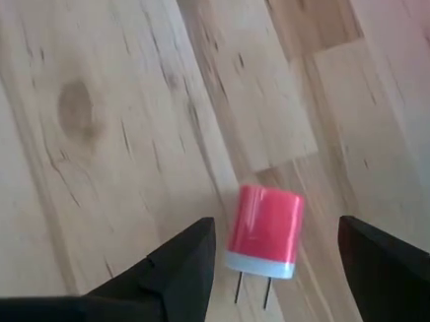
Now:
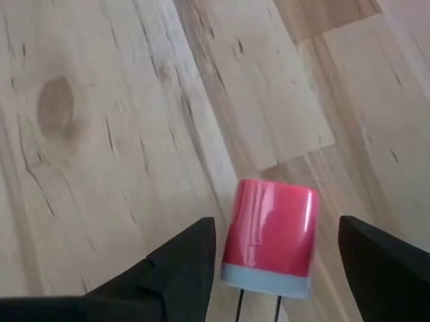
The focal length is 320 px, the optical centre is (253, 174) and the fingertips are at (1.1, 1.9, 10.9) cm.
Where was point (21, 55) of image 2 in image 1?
[39, 58]
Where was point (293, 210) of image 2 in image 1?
[284, 212]
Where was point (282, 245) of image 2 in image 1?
[274, 239]
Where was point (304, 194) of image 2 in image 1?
[293, 199]
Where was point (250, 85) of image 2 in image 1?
[249, 97]
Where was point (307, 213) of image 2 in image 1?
[295, 214]
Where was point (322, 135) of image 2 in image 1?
[307, 144]
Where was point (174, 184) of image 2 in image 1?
[182, 182]
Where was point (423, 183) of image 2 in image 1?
[387, 187]
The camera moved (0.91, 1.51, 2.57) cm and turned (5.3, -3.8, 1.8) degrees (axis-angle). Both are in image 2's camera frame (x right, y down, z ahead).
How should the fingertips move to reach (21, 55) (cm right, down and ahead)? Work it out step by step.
Match in image 1: (39, 58)
Lens distortion: small
With the camera's turn undone = (39, 58) rotated by (-5.3, 3.8, -1.8) degrees = (71, 100)
Parallax in x = 71 − 21 = 50 px
Pixels from centre = 71 − 253 = -182 px
Depth = (focal length × move right − pixels from centre × move ahead) ÷ parallax = (320 × 0.91 − (-182) × 2.57) ÷ 50 = (291.2 − (-467.74)) ÷ 50 = 758.94 ÷ 50 = 15.2 cm
Right of the camera ≈ -11.2 cm
Down from the camera ≈ -5.7 cm
Offset = (right, down, depth) − fingertips = (-11.2, -5.7, 15.2) − (1.1, 1.9, 10.9) = (-12.3, -7.6, 4.3) cm
Between the fingers? no
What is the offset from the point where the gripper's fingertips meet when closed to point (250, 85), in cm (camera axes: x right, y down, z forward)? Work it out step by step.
Match in image 1: (249, 97)
Lens distortion: small
With the camera's turn undone = (249, 97) rotated by (-5.3, 3.8, -1.8) degrees = (268, 127)
Parallax in y = 127 − 85 = 42 px
Pixels from centre = 127 − 174 = -47 px
Depth = (focal length × move down − pixels from centre × move ahead) ÷ parallax = (320 × 1.51 − (-47) × 2.57) ÷ 42 = (483.2 − (-120.79)) ÷ 42 = 603.99 ÷ 42 = 14.4 cm
Right of the camera = (x − centre x) × depth ÷ focal length = (250 − 253) × 14.4 ÷ 320 = -0.1 cm
Down from the camera = (y − centre y) × depth ÷ focal length = (85 − 174) × 14.4 ÷ 320 = -4.0 cm
Offset = (right, down, depth) − fingertips = (-0.1, -4.0, 14.4) − (1.1, 1.9, 10.9) = (-1.2, -5.9, 3.5) cm
Between the fingers? no
